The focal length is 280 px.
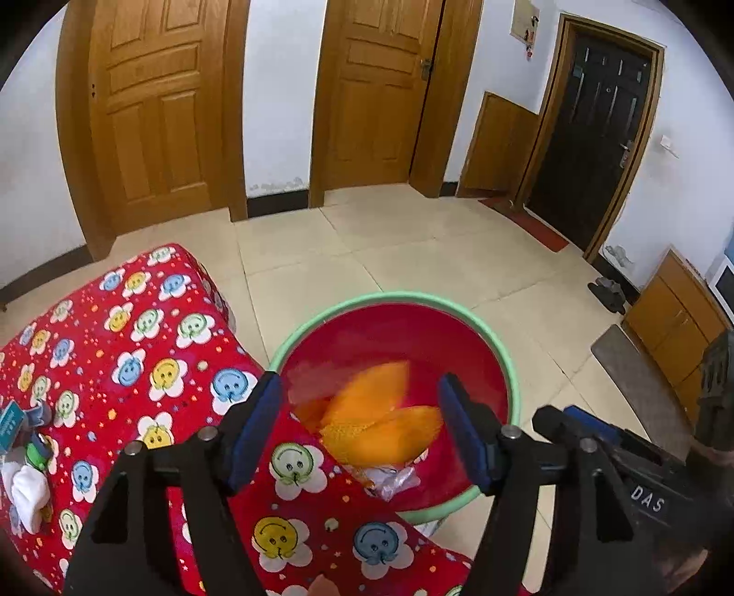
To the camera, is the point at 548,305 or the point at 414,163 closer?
the point at 548,305

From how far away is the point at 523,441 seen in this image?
6.7cm

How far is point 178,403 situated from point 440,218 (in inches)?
69.26

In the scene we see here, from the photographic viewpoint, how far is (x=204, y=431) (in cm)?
7.0

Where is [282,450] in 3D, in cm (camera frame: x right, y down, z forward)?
(-5.2, 9.4, 15.7)

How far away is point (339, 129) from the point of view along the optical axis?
1.491m

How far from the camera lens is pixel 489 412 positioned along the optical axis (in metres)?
0.085

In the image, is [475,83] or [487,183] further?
[487,183]

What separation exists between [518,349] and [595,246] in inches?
58.17

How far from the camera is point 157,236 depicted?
1215 mm

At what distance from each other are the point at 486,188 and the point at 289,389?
7.746ft

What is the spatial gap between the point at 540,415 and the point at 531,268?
161.1 cm

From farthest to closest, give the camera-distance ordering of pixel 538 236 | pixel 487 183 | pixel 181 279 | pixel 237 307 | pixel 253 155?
pixel 487 183 → pixel 538 236 → pixel 253 155 → pixel 237 307 → pixel 181 279

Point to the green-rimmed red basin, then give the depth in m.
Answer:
(499, 361), 0.262 m

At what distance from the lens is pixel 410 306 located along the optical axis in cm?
32.3

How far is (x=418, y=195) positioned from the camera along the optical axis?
192.4 centimetres

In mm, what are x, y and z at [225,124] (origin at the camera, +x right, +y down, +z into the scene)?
(-636, -830, 997)

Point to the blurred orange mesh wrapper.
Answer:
(376, 421)

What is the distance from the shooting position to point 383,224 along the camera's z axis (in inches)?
60.08
